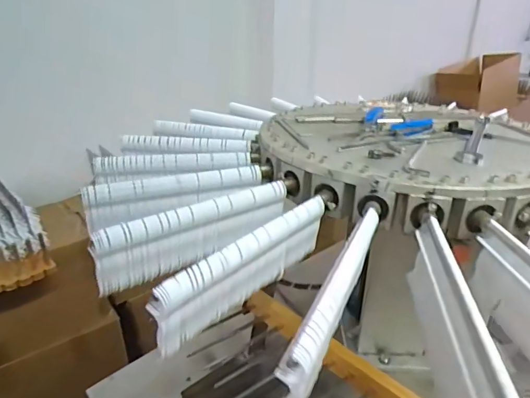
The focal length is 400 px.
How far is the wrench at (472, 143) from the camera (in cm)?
52.1
